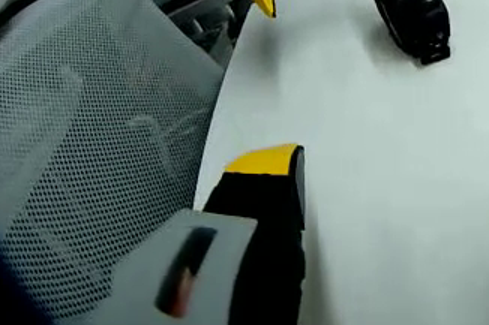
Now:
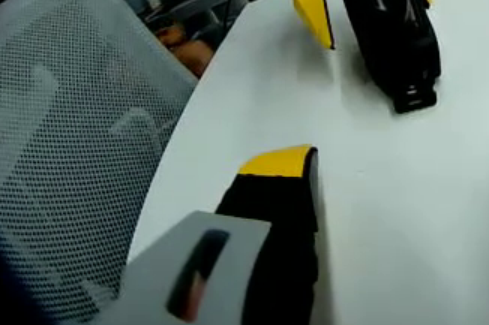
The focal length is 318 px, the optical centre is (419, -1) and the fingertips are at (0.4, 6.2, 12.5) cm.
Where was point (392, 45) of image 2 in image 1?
[412, 18]
